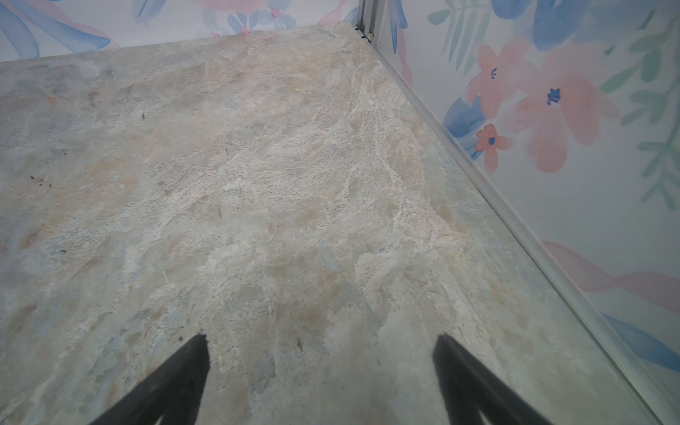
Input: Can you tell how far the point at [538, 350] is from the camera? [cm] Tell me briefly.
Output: Looking through the camera, the point at [538, 350] is about 15.8cm away.
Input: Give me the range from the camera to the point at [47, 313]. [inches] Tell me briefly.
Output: The camera sees the point at [47, 313] at a depth of 6.4in.
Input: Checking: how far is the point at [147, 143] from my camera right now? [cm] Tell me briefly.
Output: The point at [147, 143] appears at a camera distance of 24.5cm.
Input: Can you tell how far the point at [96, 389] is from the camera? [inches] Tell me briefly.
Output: Along the camera's viewing axis, the point at [96, 389] is 5.6in out.
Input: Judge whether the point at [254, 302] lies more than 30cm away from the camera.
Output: no
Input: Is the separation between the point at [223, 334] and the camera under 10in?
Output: yes
